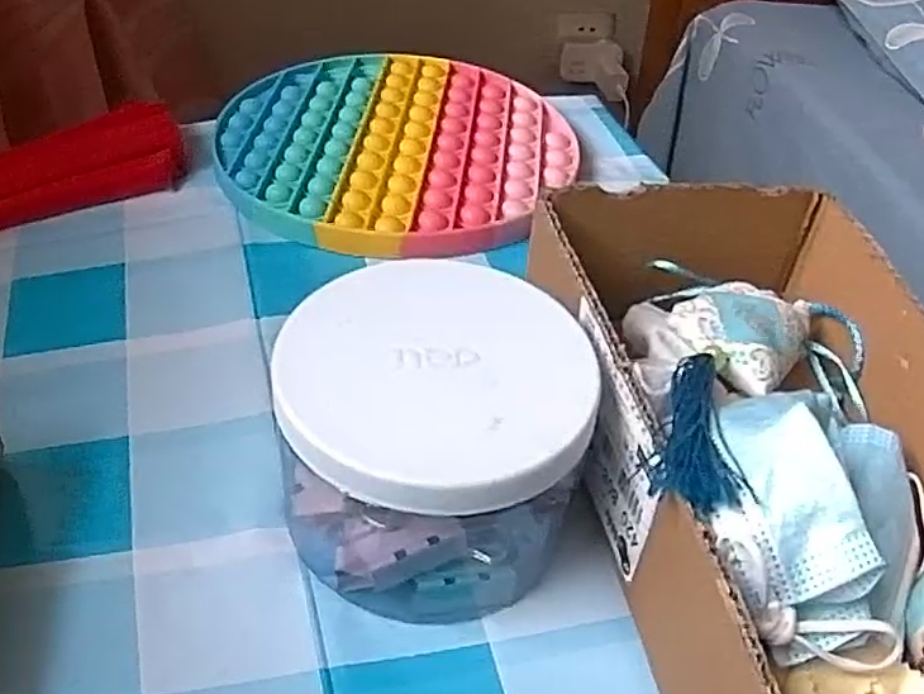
Prompt: If the jar gets picked up only if it is not closer to the camera than the rainbow pop-it disc, does the jar get picked up?
Response: no

Prompt: Judging sizes from this photo as if everything were the same distance away, would you underestimate or overestimate the size of the jar relative to the rainbow pop-it disc?
Response: overestimate

Prompt: Cropping in from just one edge, from which edge, top or bottom, would the jar survive longer than the rainbow pop-it disc?
Response: top

